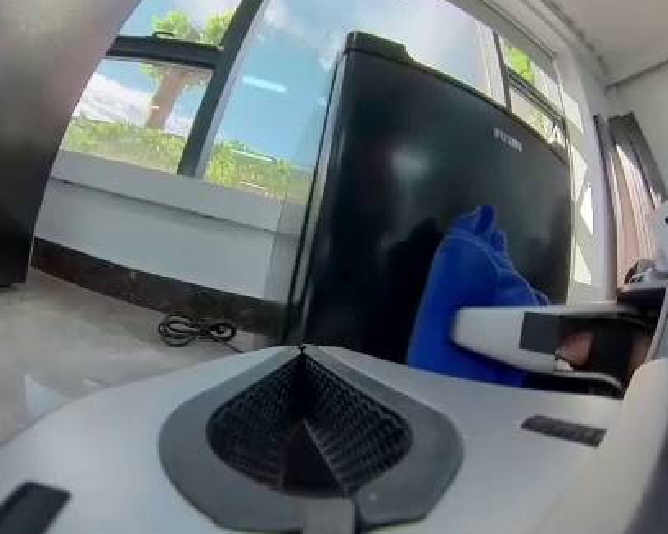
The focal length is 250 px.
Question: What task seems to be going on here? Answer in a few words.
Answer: Wiping a black fridge

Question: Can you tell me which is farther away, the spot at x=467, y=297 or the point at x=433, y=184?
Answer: The point at x=433, y=184, by depth.

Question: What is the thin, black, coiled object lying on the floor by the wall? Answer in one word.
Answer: Cable

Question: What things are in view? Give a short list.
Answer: Black fridge, blue cloth, coiled cable, windows, curtain, gripper

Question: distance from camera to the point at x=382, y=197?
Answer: Looks like 20.7 cm.

